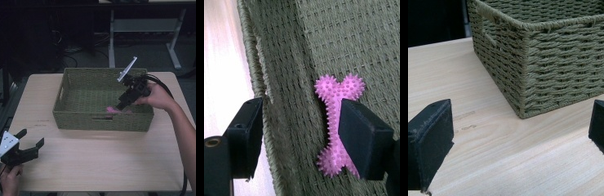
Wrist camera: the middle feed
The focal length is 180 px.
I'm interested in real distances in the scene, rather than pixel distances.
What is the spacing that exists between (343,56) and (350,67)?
0.019m

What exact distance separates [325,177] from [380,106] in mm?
111

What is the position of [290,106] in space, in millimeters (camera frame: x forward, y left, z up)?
(241, 17, -12)

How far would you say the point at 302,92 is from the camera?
0.803 ft

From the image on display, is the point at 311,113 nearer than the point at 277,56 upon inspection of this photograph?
Yes

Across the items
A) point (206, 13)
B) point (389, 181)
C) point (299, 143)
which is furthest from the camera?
point (206, 13)

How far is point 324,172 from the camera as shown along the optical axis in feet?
0.660

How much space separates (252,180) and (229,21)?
0.250 metres

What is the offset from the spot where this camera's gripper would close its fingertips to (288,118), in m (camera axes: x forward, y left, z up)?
(0.124, 0.016, -0.021)

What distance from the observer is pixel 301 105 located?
0.788 ft

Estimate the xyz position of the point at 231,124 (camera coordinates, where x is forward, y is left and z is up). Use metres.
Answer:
(0.071, 0.029, -0.011)

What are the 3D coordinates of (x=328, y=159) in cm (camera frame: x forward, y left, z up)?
(19.7, -2.8, -6.7)

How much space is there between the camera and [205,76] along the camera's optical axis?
0.268 meters

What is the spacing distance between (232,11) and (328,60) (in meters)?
0.184

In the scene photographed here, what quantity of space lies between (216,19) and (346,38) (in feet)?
0.710

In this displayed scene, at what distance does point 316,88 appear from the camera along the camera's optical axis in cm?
24.2

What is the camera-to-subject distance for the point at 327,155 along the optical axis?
0.198 m

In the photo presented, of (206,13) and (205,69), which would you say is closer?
(205,69)

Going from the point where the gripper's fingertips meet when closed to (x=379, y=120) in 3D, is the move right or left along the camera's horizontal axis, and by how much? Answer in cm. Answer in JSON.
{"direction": "right", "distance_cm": 3.6}

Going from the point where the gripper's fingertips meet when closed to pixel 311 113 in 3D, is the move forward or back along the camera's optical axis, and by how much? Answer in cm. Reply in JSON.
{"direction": "forward", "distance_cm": 12.4}

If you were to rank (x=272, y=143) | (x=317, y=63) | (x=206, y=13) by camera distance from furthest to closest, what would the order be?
(x=206, y=13), (x=317, y=63), (x=272, y=143)

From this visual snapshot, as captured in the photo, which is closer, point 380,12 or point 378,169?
point 378,169

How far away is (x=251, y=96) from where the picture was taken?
0.254m

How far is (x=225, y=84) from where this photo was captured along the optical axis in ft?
0.861

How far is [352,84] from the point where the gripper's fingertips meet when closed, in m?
0.118

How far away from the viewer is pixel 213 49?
0.910 ft

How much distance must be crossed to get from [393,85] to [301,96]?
0.385ft
